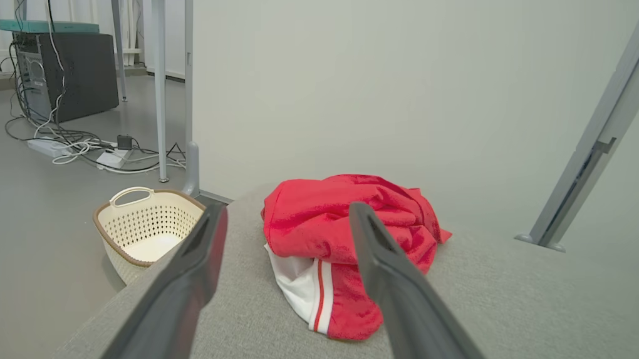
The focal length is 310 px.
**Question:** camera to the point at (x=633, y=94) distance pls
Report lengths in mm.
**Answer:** 619 mm, roughly.

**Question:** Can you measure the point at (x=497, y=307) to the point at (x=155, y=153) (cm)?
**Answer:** 153.9 cm or so.

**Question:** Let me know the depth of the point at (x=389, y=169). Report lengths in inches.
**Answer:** 31.8 in or so.

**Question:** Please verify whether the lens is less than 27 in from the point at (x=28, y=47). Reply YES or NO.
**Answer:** NO

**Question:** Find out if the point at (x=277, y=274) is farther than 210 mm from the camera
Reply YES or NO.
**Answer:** YES

